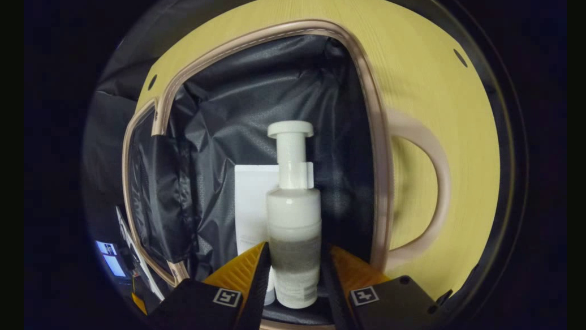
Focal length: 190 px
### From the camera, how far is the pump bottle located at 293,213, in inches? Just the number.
4

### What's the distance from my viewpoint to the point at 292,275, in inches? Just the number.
4

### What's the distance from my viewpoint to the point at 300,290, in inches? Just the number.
4

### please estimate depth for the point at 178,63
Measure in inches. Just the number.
10

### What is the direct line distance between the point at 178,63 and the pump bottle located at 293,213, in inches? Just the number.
14

